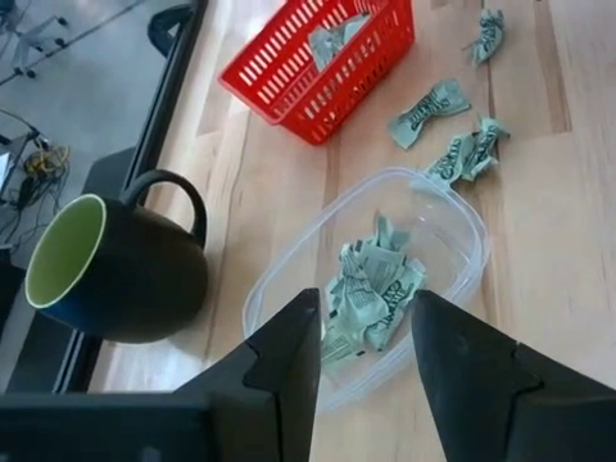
### In the camera's picture, would you move the gripper up or down to point at the red basket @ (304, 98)?
A: up
B: down
A

### fingertips to the dark green mug under 14 cm?
A: Yes
B: No
B

### left or right to line up w/ the red basket?
A: left
B: right
A

### How far forward of the tool tip is the red basket, along the tool axis?
A: 6.1 cm
B: 9.5 cm
C: 14.6 cm
D: 22.4 cm
D

